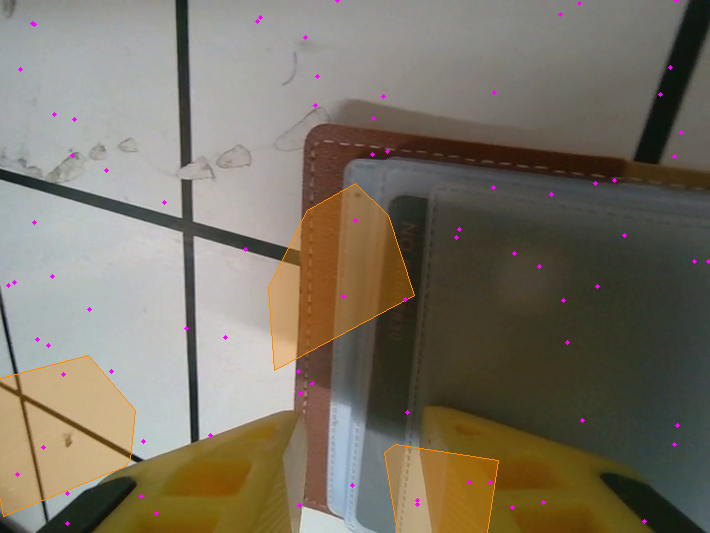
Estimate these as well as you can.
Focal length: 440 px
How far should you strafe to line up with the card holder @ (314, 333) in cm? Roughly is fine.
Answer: 1 left
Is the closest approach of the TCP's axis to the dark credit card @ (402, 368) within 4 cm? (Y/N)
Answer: Y
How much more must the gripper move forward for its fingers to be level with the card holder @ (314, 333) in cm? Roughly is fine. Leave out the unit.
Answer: 2
